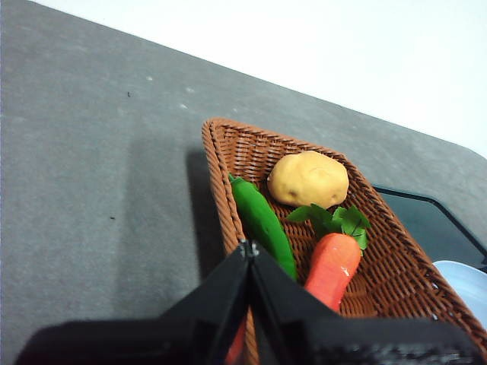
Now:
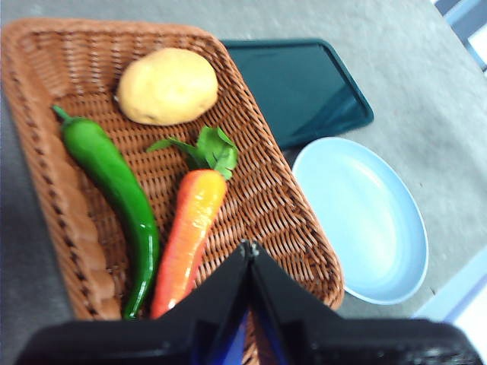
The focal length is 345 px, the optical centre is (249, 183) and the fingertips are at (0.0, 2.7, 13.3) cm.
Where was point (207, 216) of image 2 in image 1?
[344, 268]
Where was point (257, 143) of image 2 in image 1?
[388, 231]
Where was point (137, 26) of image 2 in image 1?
[289, 139]
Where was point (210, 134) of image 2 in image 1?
[343, 212]
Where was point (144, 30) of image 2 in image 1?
[294, 142]
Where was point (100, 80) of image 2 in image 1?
[254, 172]
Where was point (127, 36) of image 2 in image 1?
[281, 143]
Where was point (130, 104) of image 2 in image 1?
[280, 180]
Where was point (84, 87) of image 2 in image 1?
[241, 175]
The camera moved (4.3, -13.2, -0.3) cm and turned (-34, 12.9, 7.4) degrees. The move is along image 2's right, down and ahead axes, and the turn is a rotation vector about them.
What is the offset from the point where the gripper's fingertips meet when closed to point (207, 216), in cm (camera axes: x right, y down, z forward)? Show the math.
Same point in image 1: (344, 268)
Lens distortion: small
Without the rotation = (344, 268) rotated by (34, -12.9, -7.4) degrees = (261, 48)
Parallax in y = 48 − 216 = -168 px
Pixels from centre = 48 − 183 = -135 px
Depth = (focal length × move down − pixels from centre × move ahead) / parallax = (345 × (-13.2) − (-135) × (-0.3)) / (-168) = (-4554 − 40.5) / (-168) = -4594.5 / (-168) = 27.3 cm
Right of the camera = (x − centre x) × depth / focal length = (207 − 249) × 27.3 / 345 = -3.3 cm
Down from the camera = (y − centre y) × depth / focal length = (216 − 183) × 27.3 / 345 = 2.6 cm
Offset = (right, down, depth) − fingertips = (-3.3, 2.6, 27.3) − (0.0, 2.7, 13.3) = (-3.3, -0.1, 14.0) cm
If I closed now, would that point be between the fingertips? no
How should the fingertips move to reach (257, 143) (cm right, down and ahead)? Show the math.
Same point in image 1: (388, 231)
Lens distortion: small
Without the rotation = (388, 231) rotated by (34, -12.9, -7.4) degrees = (304, 3)
Parallax in y = 3 − 143 = -140 px
Pixels from centre = 3 − 183 = -180 px
Depth = (focal length × move down − pixels from centre × move ahead) / parallax = (345 × (-13.2) − (-180) × (-0.3)) / (-140) = (-4554 − 54) / (-140) = -4608 / (-140) = 32.9 cm
Right of the camera = (x − centre x) × depth / focal length = (257 − 249) × 32.9 / 345 = 0.8 cm
Down from the camera = (y − centre y) × depth / focal length = (143 − 183) × 32.9 / 345 = -3.8 cm
Offset = (right, down, depth) − fingertips = (0.8, -3.8, 32.9) − (0.0, 2.7, 13.3) = (0.8, -6.5, 19.6) cm
If I closed now, would that point be between the fingertips? no
